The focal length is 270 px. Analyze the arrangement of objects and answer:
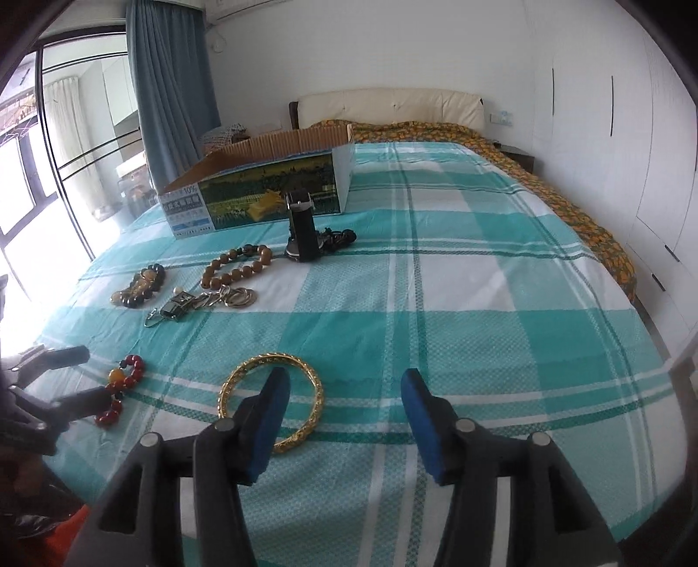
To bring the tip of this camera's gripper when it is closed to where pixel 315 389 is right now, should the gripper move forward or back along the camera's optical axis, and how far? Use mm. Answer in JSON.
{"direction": "forward", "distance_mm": 19}

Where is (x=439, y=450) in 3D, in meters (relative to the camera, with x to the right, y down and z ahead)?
(0.028, 0.044, 0.066)

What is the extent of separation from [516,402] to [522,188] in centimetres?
36.3

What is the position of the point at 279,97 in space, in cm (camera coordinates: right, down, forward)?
(-59.3, -189.5, 189.7)

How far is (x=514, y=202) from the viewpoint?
0.306m

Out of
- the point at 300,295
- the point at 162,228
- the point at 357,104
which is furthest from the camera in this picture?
the point at 357,104

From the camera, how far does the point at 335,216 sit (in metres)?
0.315

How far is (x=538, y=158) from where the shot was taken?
182.9 cm

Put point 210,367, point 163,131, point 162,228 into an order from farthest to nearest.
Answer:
1. point 163,131
2. point 162,228
3. point 210,367

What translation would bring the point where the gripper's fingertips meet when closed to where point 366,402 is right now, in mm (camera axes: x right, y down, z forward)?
(11, 20, 13)

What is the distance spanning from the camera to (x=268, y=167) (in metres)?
0.278

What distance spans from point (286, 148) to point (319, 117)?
77.78 inches

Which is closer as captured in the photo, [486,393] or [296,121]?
[486,393]

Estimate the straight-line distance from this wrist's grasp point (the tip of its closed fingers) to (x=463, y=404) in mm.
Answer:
68

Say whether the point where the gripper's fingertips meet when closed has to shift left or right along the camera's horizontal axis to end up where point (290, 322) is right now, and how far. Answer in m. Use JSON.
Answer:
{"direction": "left", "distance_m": 0.041}

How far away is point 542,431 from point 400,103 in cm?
240.6

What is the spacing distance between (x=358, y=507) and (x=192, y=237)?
1.290ft

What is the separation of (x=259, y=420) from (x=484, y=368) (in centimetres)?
13.1

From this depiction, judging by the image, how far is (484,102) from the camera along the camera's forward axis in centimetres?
170.1

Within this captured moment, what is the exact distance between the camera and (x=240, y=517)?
0.045 m

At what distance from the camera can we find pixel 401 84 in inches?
68.07

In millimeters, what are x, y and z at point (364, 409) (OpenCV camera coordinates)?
(11, 59, 139)

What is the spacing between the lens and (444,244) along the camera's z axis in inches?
9.70

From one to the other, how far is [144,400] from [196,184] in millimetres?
271

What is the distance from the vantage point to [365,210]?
0.321 m

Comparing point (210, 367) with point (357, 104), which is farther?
point (357, 104)

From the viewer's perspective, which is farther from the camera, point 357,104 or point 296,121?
point 296,121
